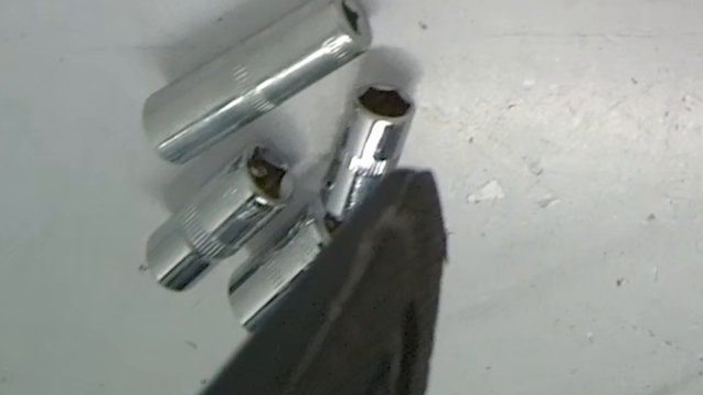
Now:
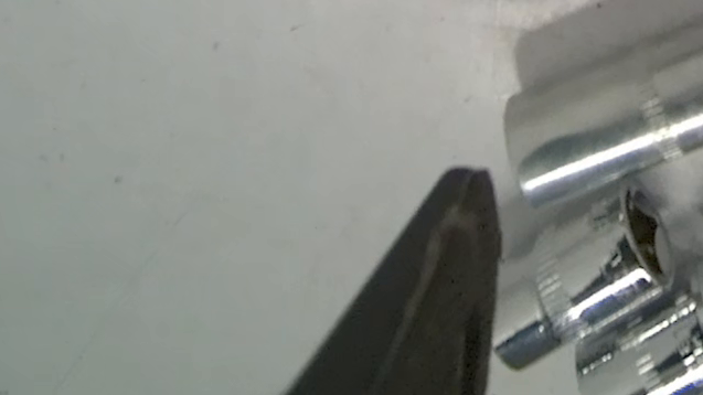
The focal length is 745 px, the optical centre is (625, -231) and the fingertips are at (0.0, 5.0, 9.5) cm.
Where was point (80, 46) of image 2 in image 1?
out of view
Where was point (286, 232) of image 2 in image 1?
out of view
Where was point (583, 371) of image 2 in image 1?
[234, 288]
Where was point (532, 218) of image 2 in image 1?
[192, 186]
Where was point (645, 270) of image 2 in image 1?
[262, 198]
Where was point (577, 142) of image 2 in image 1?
[196, 111]
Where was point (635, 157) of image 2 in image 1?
[235, 112]
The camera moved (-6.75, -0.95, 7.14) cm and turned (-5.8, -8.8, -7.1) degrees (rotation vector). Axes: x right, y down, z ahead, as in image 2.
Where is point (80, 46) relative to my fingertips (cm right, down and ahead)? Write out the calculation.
In image 1: out of view, so can't triangulate
Estimated depth ≈ 11.7 cm
Right of the camera ≈ -8.6 cm
Down from the camera ≈ 4.1 cm
From the fingertips = (right, down, depth) − fingertips = (-8.6, 4.1, 11.7) − (0.0, 5.0, 9.5) = (-8.6, -0.9, 2.2) cm
Between the fingers? no
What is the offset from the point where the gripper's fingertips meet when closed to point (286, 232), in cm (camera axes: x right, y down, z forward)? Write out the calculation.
In image 1: out of view, so can't triangulate
Estimated depth ≈ 12.8 cm
Right of the camera ≈ -5.9 cm
Down from the camera ≈ 7.5 cm
From the fingertips = (right, down, depth) − fingertips = (-5.9, 7.5, 12.8) − (0.0, 5.0, 9.5) = (-5.9, 2.5, 3.3) cm
Between the fingers? no
